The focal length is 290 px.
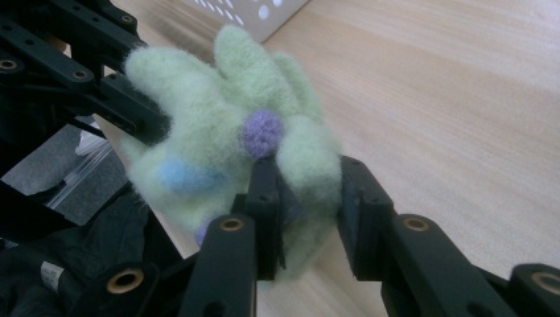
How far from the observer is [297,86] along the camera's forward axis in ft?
0.378

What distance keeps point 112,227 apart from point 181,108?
0.277 m

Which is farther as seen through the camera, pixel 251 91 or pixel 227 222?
pixel 251 91

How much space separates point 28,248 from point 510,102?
0.453 m

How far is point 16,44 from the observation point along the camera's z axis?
123 mm

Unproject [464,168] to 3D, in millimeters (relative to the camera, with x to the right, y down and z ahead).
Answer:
(88, 5, 135)

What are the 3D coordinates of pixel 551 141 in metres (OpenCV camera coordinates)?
(0.122, -0.007, 0.128)

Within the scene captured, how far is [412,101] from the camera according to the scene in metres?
0.161

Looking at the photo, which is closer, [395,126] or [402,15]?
[395,126]

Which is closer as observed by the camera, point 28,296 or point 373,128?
point 373,128

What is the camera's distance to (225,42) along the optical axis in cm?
10.0

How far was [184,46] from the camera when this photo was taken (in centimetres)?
27.2

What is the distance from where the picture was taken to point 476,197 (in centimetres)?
12.8

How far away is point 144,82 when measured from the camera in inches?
3.86

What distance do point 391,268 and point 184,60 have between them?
0.088 meters

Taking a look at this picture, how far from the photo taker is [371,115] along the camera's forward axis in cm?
16.6

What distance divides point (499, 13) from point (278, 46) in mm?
142

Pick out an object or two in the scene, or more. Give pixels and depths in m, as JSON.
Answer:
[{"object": "small white tag", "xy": [48, 274], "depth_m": 0.288}]
